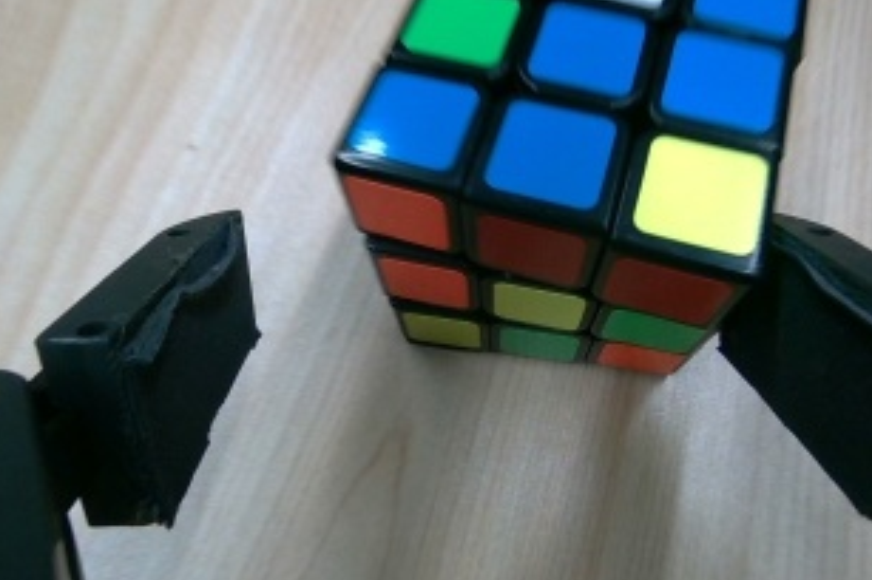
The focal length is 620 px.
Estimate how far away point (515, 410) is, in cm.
12.2
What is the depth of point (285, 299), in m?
0.133
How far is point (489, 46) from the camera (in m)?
0.077
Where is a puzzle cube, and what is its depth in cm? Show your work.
Position in the image: (560, 152)
Edges: (359, 105), (773, 181)
Apparent size = sqrt((773 - 359)^2 + (181 - 105)^2) = 421 px
Physical size ≈ 4.9 cm
Distance from the camera = focal length * physical size / apparent size = 620 * 4.9 / 421 = 7.2 cm
